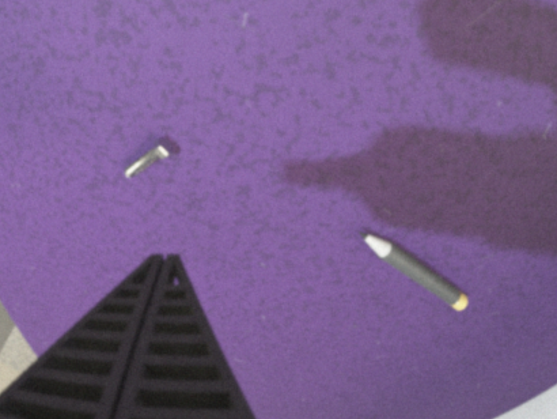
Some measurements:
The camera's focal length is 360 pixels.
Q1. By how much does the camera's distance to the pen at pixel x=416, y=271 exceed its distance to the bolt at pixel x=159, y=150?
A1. ~37 millimetres

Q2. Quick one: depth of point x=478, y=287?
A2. ~210 millimetres

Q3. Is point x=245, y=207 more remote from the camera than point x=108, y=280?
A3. no

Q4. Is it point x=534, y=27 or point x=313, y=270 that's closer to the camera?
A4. point x=534, y=27

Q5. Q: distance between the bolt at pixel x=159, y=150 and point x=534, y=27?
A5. ~171 millimetres

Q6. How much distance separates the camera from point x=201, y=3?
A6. ~116 millimetres

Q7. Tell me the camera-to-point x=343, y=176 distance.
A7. ~163 millimetres

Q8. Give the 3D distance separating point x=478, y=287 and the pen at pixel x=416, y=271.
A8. ~63 millimetres

